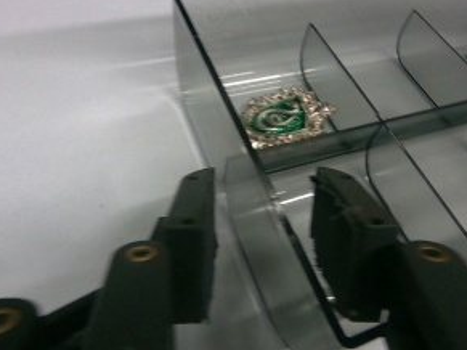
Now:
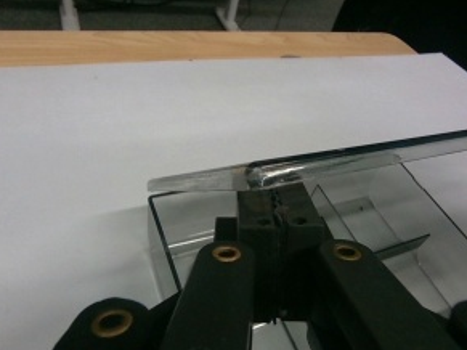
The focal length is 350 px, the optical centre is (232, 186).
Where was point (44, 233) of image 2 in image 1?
[39, 79]
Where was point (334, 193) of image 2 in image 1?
[429, 40]
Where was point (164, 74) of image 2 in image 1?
out of view
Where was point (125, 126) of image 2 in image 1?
out of view
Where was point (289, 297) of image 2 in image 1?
on the gripper
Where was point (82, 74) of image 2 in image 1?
out of view
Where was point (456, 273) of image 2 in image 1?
out of view
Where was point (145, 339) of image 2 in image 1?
on the gripper
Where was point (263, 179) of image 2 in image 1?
moved
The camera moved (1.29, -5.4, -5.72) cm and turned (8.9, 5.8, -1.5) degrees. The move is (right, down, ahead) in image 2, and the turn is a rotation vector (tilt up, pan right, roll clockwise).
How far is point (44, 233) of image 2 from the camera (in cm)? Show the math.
Match in image 1: (39, 79)
Lens distortion: small
Without the rotation = (39, 79) rotated by (-8.9, -5.8, 1.5) degrees = (1, 126)
Parallax in y = 126 − 233 = -107 px
Pixels from centre = 126 − 186 = -60 px
Depth = (focal length × move down − pixels from centre × move ahead) ÷ parallax = (350 × (-5.4) − (-60) × (-5.72)) ÷ (-107) = (-1890 − 343.2) ÷ (-107) = -2233.2 ÷ (-107) = 20.9 cm
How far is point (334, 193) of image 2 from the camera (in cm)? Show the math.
Match in image 1: (429, 40)
Lens distortion: small
Without the rotation = (429, 40) rotated by (-8.9, -5.8, 1.5) degrees = (379, 110)
Parallax in y = 110 − 193 = -83 px
Pixels from centre = 110 − 186 = -76 px
Depth = (focal length × move down − pixels from centre × move ahead) ÷ parallax = (350 × (-5.4) − (-76) × (-5.72)) ÷ (-83) = (-1890 − 434.72) ÷ (-83) = -2324.72 ÷ (-83) = 28.0 cm
